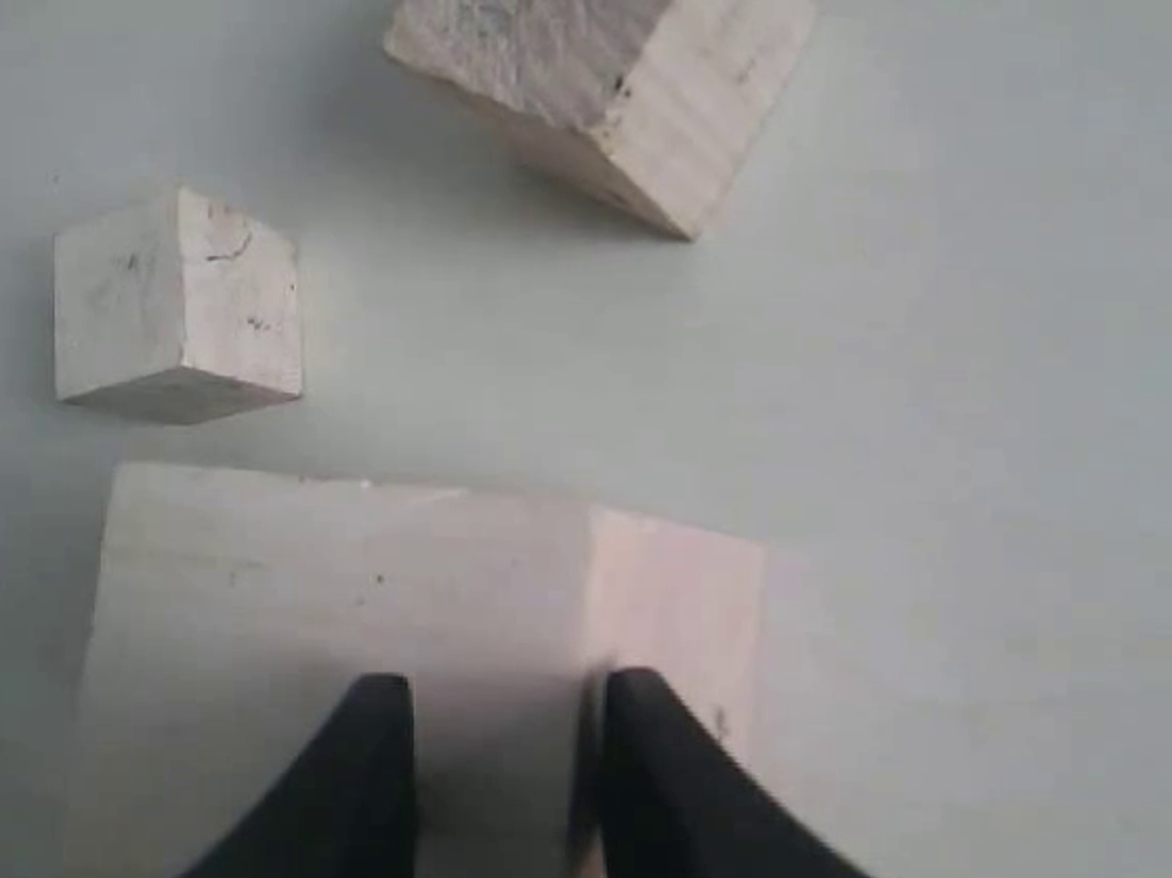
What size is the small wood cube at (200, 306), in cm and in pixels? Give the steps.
Physical size ≈ 5.2 cm
Edges: (55, 306), (297, 306)
Size in pixels = 297 - 55 = 242 px
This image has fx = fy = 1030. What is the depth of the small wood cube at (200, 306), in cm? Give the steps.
Depth = focal length * physical size / size in pixels = 1030 * 5.2 / 242 = 22.1 cm
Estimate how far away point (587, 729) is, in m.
0.12
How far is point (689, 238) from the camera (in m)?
0.20
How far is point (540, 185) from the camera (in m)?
0.22
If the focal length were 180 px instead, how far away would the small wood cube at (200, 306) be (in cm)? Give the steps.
Depth = focal length * physical size / size in pixels = 180 * 5.2 / 242 = 3.9 cm
